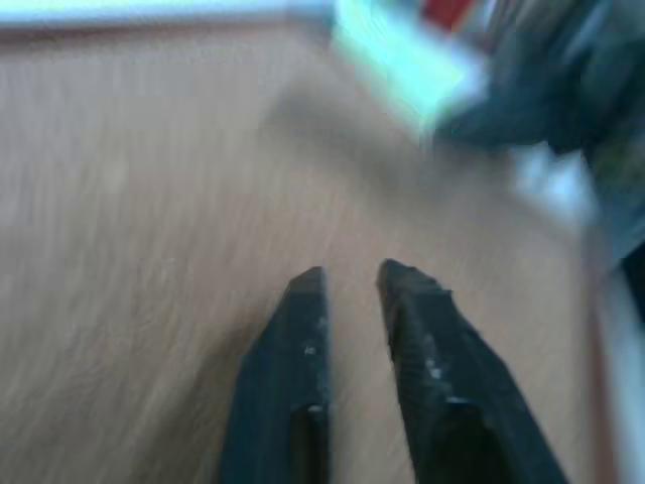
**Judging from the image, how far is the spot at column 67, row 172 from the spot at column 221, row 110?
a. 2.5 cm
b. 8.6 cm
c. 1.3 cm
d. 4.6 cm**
b.

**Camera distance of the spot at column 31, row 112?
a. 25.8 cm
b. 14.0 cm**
b.

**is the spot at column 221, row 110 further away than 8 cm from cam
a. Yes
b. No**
a.

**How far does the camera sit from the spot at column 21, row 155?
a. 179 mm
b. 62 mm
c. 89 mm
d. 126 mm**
d.

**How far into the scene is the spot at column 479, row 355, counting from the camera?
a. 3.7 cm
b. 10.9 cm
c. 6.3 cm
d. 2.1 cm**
c.

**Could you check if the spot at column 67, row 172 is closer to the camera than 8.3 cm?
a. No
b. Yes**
a.

